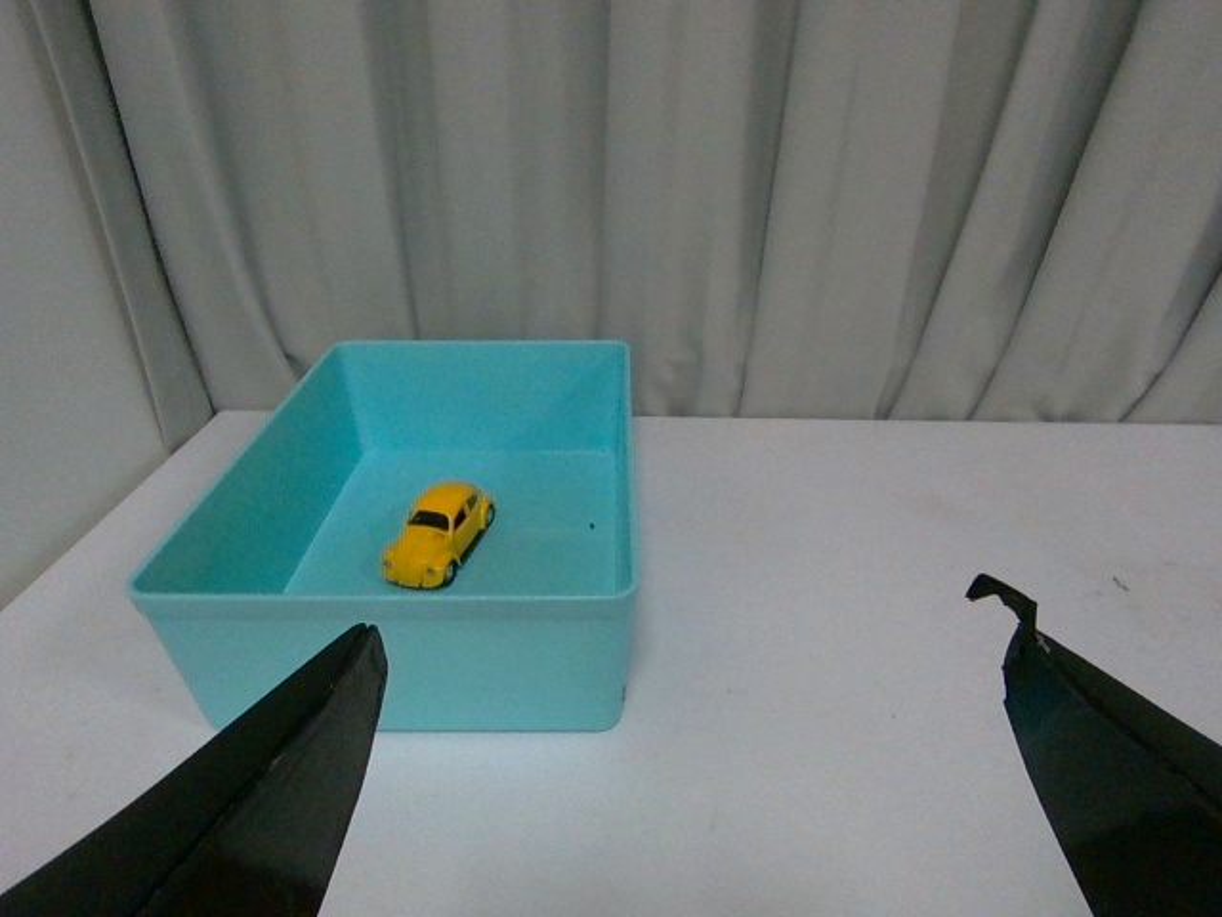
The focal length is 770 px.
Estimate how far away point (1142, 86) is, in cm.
53.5
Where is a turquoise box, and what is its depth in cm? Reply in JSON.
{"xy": [270, 568], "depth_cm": 47.7}
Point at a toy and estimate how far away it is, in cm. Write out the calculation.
Position in the image: (451, 514)
Opposite edges: (406, 517), (467, 557)
Apparent span = sqrt((467 - 406)^2 + (557 - 517)^2) = 73 px
Physical span: about 4.8 cm
Depth = focal length * physical span / apparent span = 770 * 4.8 / 73 = 50.6 cm
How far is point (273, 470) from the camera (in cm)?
49.0
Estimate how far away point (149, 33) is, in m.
0.53
